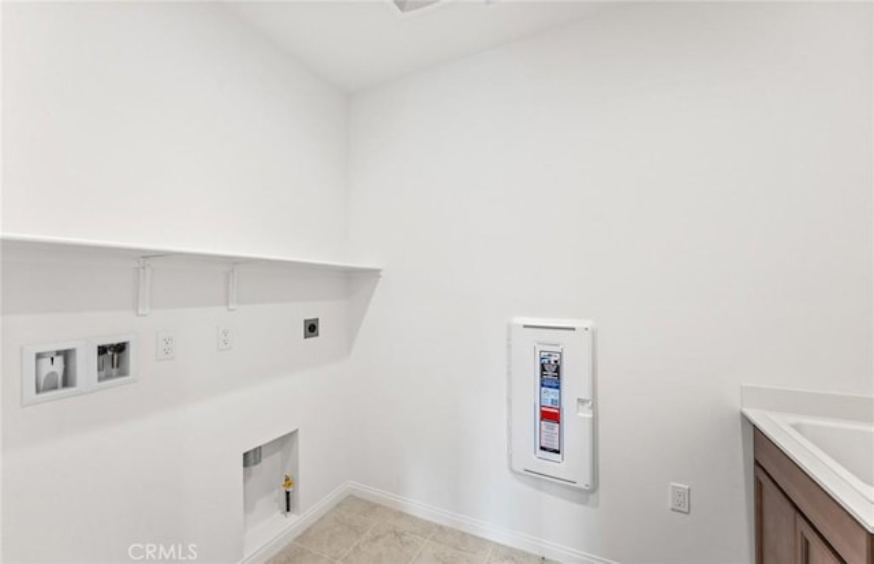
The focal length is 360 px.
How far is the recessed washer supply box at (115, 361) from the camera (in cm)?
129.8
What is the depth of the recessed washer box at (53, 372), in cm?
115.7
